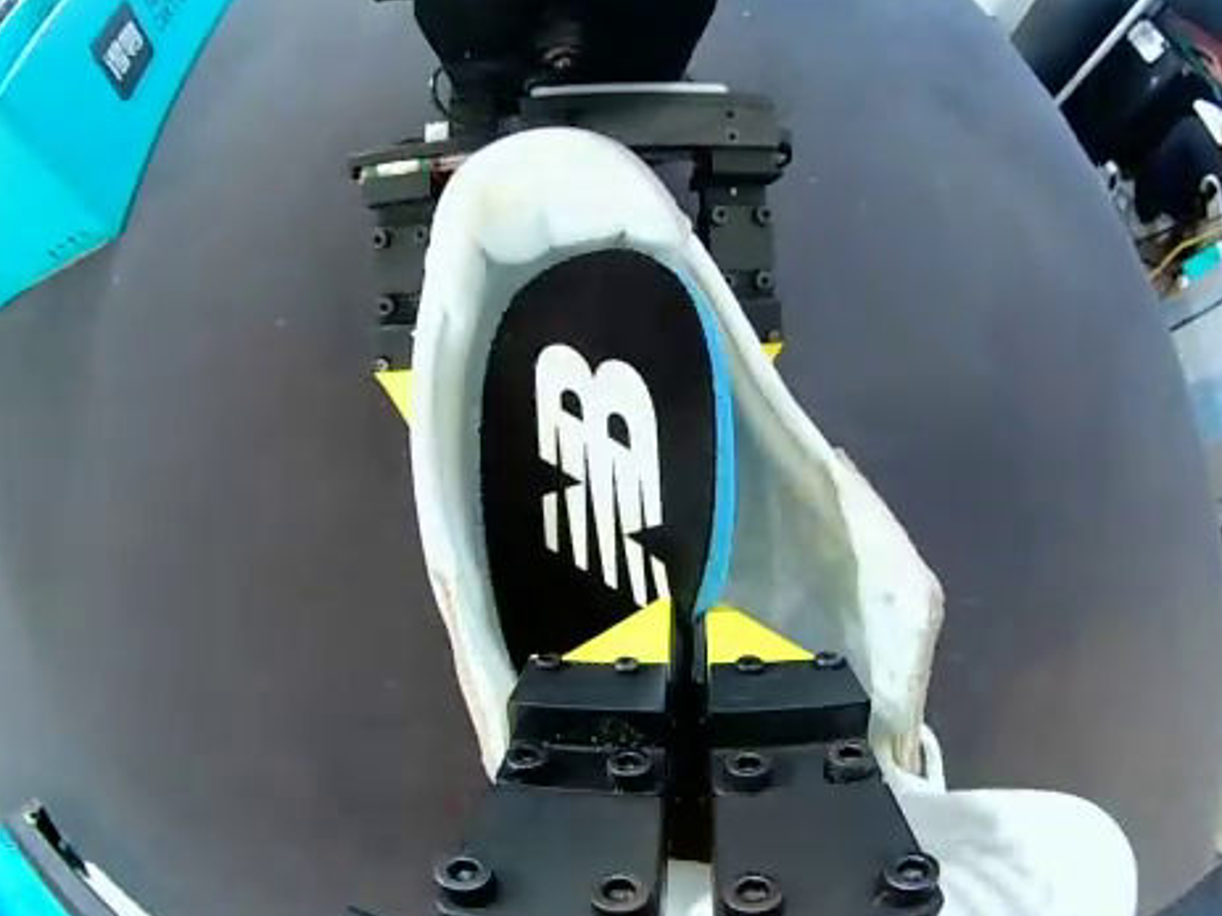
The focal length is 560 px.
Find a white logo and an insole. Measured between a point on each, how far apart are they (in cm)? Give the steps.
White logo: pixel (618, 473), depth: about 11.7 cm
Insole: pixel (605, 402), depth: about 11.9 cm
Difference across the image: about 1.5 cm
Depth difference = 11.9 - 11.7 = 0.2 cm
Straight-line distance = sqrt(difference across the image^2 + depth difference^2) = sqrt(1.5^2 + 0.2^2) = 1.5 cm
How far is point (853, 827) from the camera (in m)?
0.051
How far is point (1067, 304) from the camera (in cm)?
25.9
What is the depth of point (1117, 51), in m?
1.145
